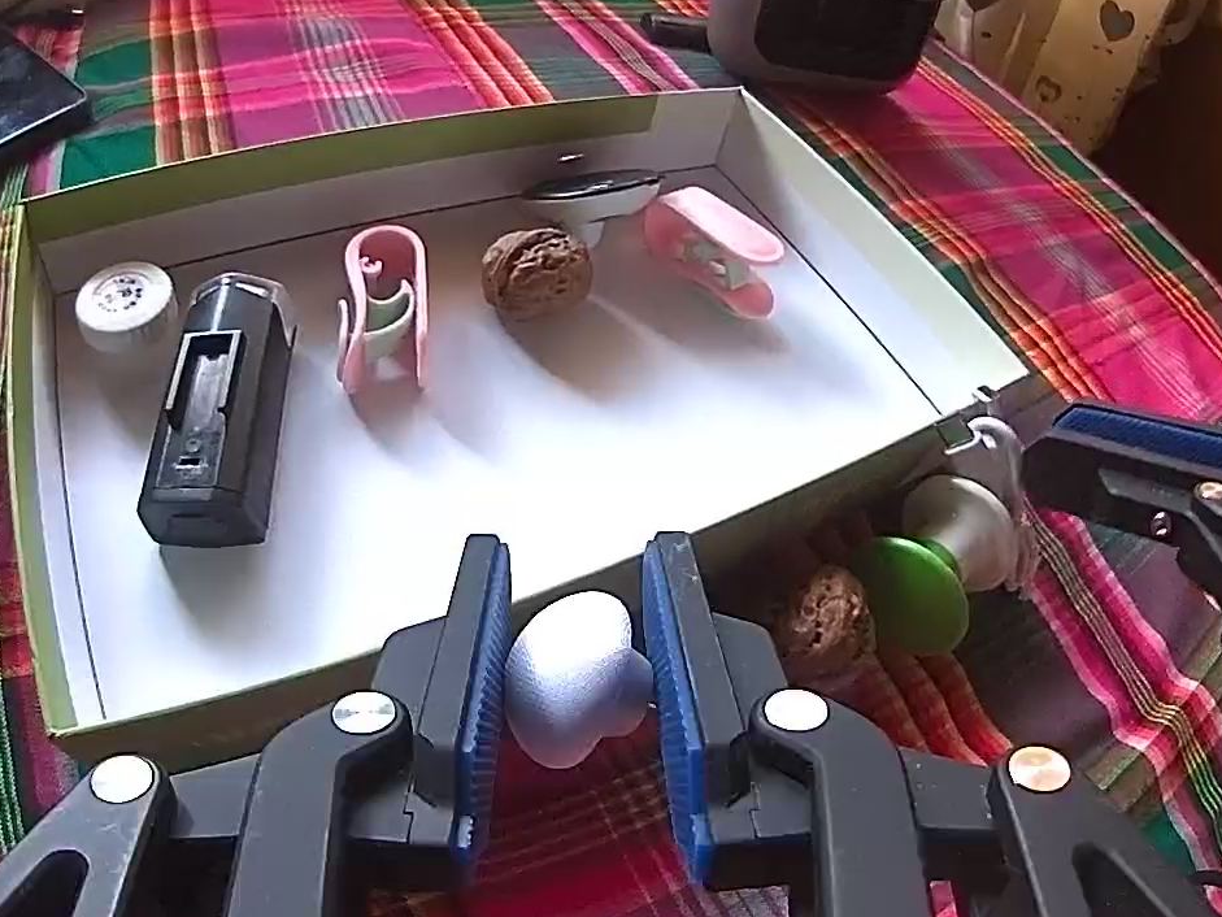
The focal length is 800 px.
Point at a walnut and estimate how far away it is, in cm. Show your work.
Location: (536, 273)
Opposite edges: (481, 282), (592, 266)
Span in pixels = sqrt((592 - 481)^2 + (282 - 266)^2) = 112 px
Physical span: about 3.0 cm
Distance from the camera = focal length * physical span / span in pixels = 800 * 3.0 / 112 = 21.4 cm
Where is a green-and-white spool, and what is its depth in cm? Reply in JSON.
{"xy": [933, 572], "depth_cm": 15.5}
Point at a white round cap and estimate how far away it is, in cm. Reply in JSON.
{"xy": [127, 305], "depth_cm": 17.7}
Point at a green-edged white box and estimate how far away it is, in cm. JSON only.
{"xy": [861, 253], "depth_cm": 24.4}
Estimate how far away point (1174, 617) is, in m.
0.189
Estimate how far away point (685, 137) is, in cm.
27.8
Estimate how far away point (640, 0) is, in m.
0.417
